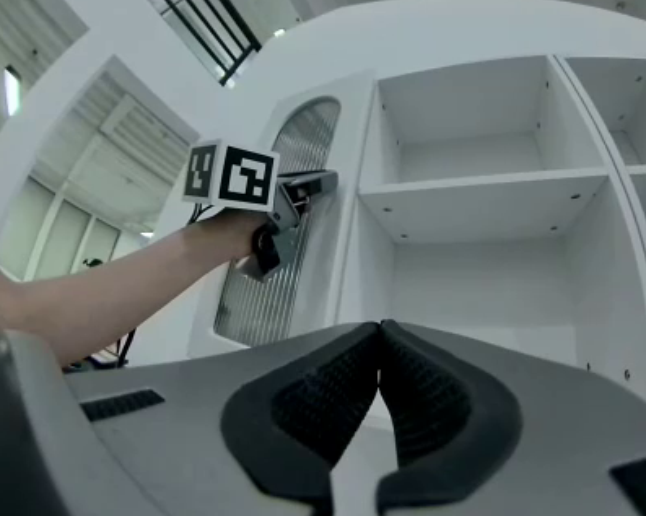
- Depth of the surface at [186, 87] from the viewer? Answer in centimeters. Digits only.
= 140.7
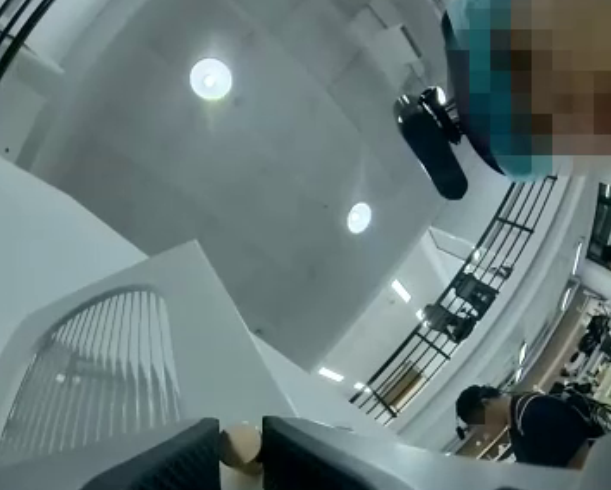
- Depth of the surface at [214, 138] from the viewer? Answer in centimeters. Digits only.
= 365.0
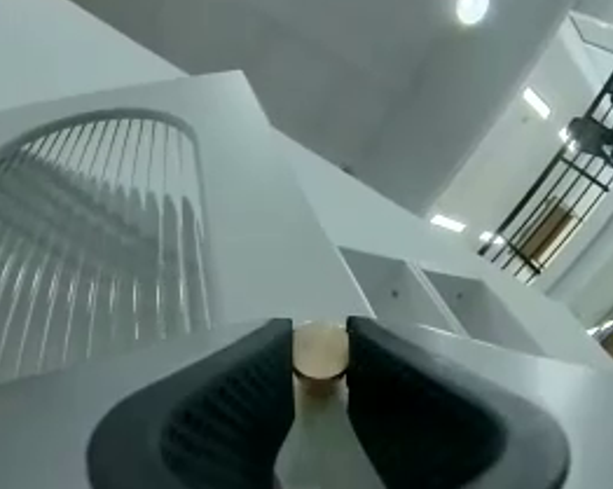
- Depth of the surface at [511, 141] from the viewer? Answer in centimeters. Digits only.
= 534.0
